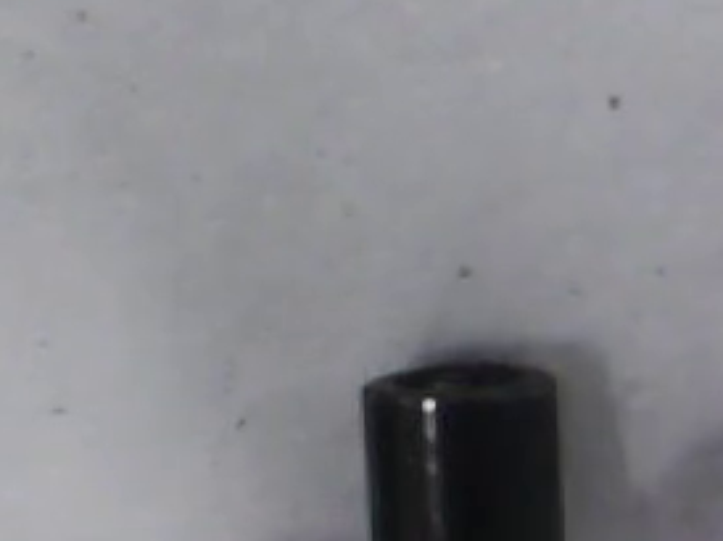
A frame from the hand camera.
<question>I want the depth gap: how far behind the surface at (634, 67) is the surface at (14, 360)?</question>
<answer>1.0 inches</answer>
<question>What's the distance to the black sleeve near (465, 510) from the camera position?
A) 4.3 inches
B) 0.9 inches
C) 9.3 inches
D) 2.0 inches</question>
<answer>A) 4.3 inches</answer>
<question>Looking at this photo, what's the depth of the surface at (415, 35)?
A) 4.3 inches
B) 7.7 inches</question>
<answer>A) 4.3 inches</answer>
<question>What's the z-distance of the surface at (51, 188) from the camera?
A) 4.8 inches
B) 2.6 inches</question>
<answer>A) 4.8 inches</answer>
